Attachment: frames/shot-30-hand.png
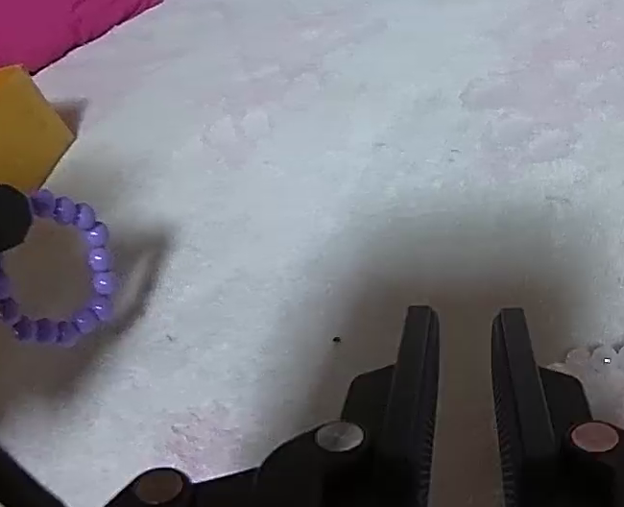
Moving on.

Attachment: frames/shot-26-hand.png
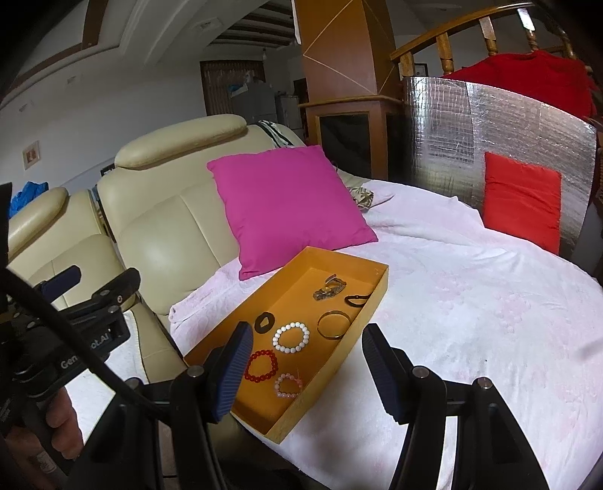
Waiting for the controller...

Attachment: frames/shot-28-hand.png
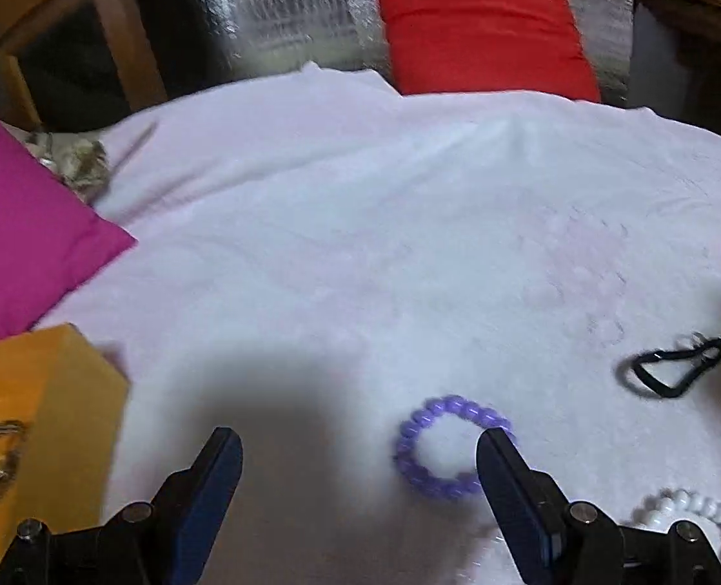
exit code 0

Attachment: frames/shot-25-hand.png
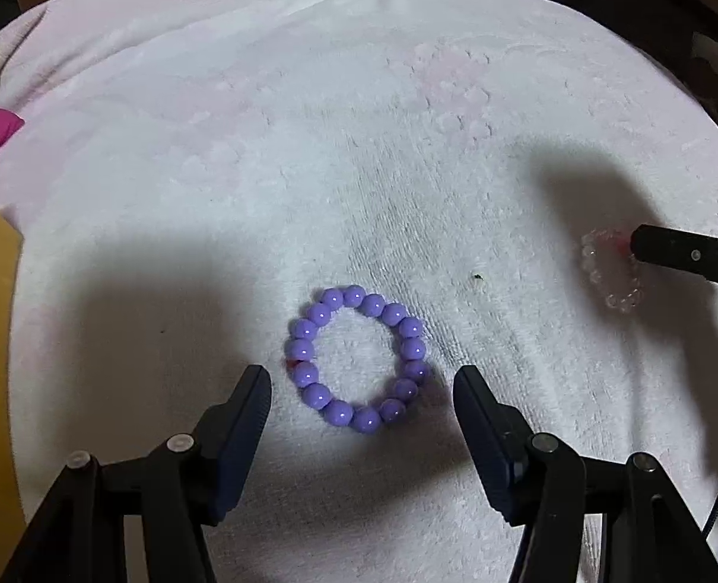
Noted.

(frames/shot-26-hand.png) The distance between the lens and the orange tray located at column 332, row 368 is 31.4 cm.
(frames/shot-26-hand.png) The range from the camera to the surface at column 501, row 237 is 55.5 cm.
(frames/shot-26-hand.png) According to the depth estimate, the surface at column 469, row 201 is 90.5 cm from the camera.
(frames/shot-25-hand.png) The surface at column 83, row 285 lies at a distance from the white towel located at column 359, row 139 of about 16.5 cm.
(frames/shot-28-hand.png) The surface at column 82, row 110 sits 65.8 cm from the camera.
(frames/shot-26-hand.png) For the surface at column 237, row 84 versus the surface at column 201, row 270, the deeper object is the surface at column 237, row 84.
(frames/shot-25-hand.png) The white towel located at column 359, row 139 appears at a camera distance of 19.0 cm.
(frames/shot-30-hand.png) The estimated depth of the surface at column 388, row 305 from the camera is 19.6 cm.
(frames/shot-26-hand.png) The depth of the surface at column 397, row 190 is 75.3 cm.
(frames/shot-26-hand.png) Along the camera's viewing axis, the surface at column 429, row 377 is 7.5 cm out.
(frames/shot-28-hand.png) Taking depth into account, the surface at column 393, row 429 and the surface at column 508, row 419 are 5.4 cm apart.
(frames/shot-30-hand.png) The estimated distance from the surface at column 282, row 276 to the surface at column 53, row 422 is 11.7 cm.
